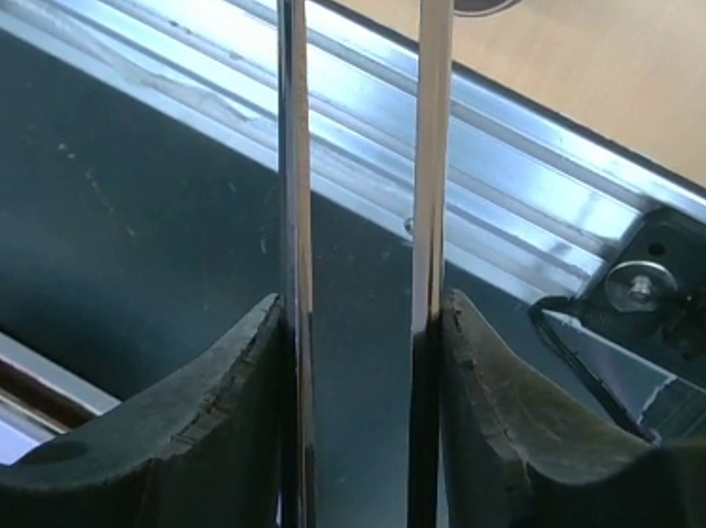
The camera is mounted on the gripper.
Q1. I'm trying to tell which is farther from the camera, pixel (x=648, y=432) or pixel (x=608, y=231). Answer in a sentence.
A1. It's pixel (x=648, y=432).

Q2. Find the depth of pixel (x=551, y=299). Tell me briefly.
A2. 33.3 centimetres.

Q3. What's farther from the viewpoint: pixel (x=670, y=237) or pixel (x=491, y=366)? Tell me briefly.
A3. Pixel (x=670, y=237).

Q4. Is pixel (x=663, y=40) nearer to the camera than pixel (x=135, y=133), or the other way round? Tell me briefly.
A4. Pixel (x=663, y=40).

